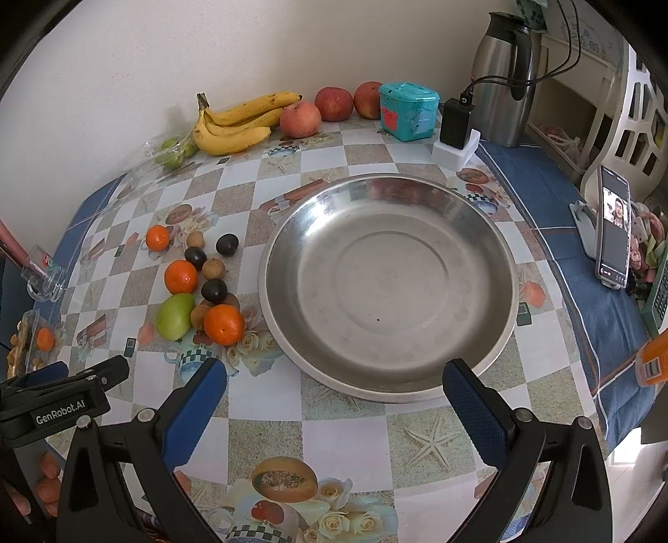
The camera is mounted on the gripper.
Q: is the surface at <284, 429> further away than 11cm from cam
A: yes
Q: Depth check: which is nearer the camera, the surface at <314, 125> or the surface at <187, 466>? Tell me briefly.
A: The surface at <187, 466>.
Q: Who is nearer to the camera, the surface at <519, 177> or the surface at <184, 341>? Answer in a sentence.
A: It's the surface at <184, 341>.
Q: The surface at <148, 195> vs the surface at <378, 470>: is the first one nearer the camera?
A: no
Q: I need the actual distance from the surface at <187, 466> to the surface at <184, 341>, not the on-screen one. Tell me briefly.
A: Approximately 12.8cm.
